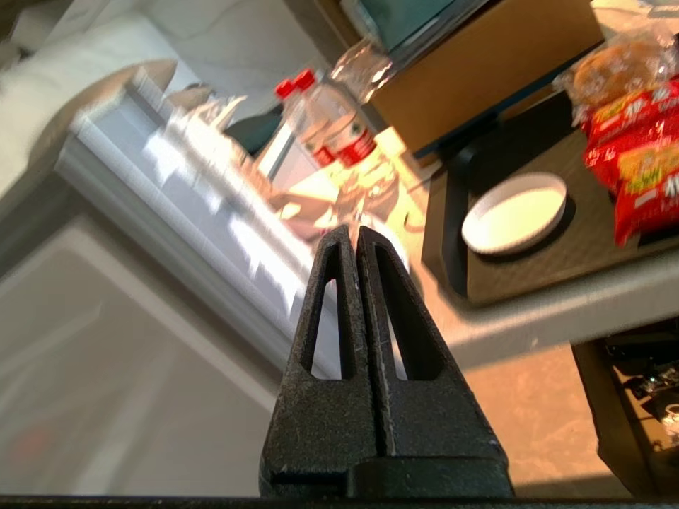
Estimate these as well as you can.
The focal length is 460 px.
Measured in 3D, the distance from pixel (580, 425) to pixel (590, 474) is 121 millimeters.
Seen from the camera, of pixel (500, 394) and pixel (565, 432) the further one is pixel (500, 394).
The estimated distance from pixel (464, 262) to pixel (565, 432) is 887 millimeters.
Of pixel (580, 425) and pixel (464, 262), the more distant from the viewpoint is pixel (580, 425).
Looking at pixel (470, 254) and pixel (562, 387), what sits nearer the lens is pixel (470, 254).
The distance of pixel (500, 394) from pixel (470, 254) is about 984 millimeters.
